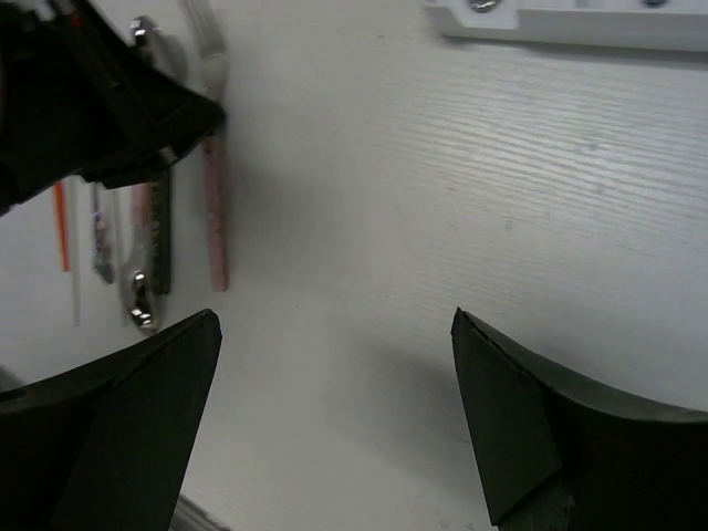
The photo places the orange-red chopstick at 62,227 at a depth of 41.9 centimeters.
The photo places the pale chopstick at 75,277 at a depth of 41.7 centimeters.
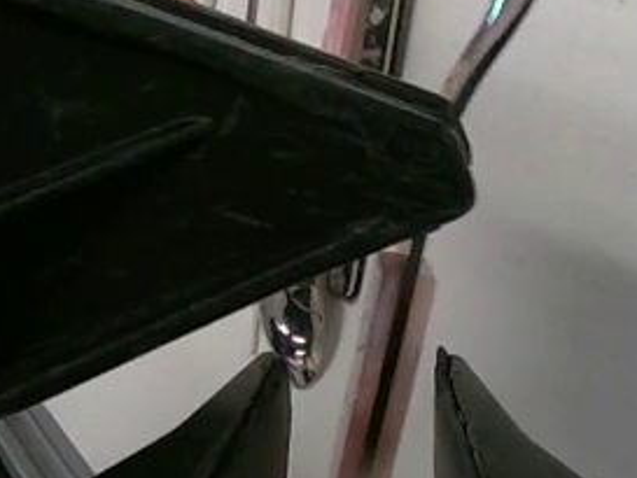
The photo places pixel 591,383 at a depth of 25.8 centimeters.
The photo places pixel 575,26 at a depth of 27.4 centimeters.
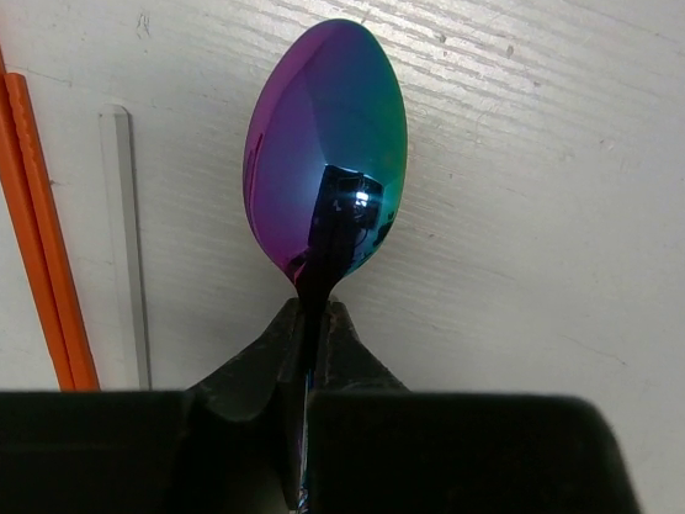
The photo places the pale chopstick at 123,240 at a depth of 14.3 centimeters.
The photo places pixel 113,305 at a depth of 15.0 centimeters.
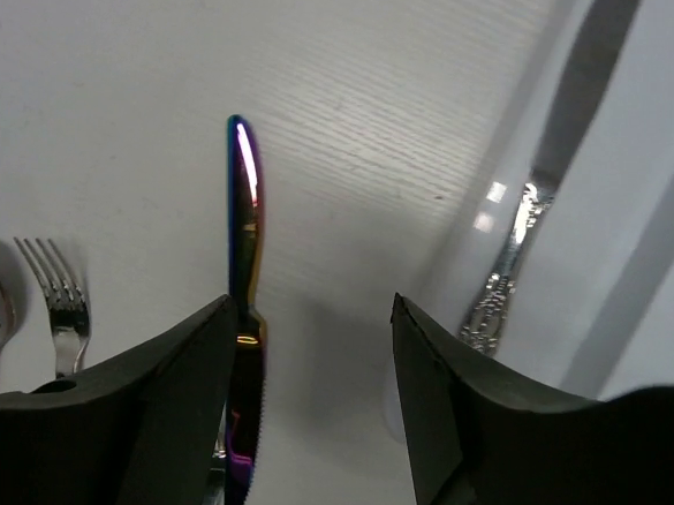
The photo places the white cutlery tray at 656,144 at a depth of 20.0 centimeters.
The photo places the iridescent knife at 241,235 at a depth of 22.6 centimeters.
